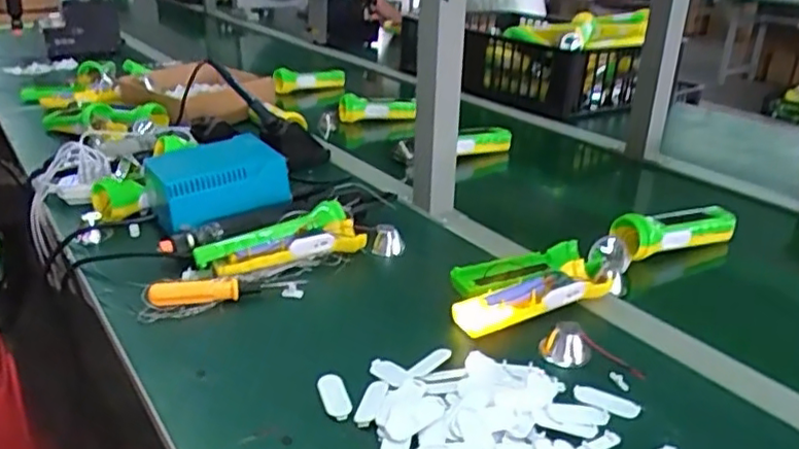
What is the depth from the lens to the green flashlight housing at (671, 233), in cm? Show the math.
Edges: (609, 233), (737, 222)
True span parallel to the image plane ≈ 15.4 cm
Span in pixels = √((737 - 609)² + (233 - 222)²) = 128 px
Focal length ≈ 660 px
Distance from the camera = focal length × true span / span in pixels = 660 × 15.4 / 128 = 79.4 cm
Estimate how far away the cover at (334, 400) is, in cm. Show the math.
Edges: (325, 374), (343, 420)
True span parallel to the image plane ≈ 3.9 cm
Span in pixels = √((343 - 325)² + (420 - 374)²) = 49 px
Distance from the camera = focal length × true span / span in pixels = 660 × 3.9 / 49 = 52.5 cm
